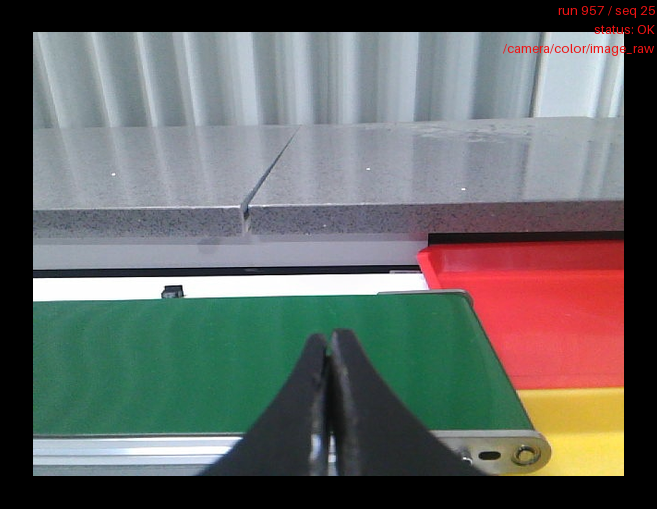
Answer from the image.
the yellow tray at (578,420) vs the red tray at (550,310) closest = The yellow tray.
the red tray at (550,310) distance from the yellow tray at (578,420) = 16.4 centimeters.
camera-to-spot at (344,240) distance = 54.4 centimeters.
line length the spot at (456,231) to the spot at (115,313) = 35.5 centimeters.
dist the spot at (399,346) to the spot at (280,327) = 8.9 centimeters.
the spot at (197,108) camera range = 100.2 centimeters.
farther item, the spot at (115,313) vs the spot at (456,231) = The spot at (456,231).
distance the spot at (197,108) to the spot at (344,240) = 62.7 centimeters.
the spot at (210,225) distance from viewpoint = 53.1 centimeters.
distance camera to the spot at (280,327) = 33.6 centimeters.
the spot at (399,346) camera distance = 31.2 centimeters.
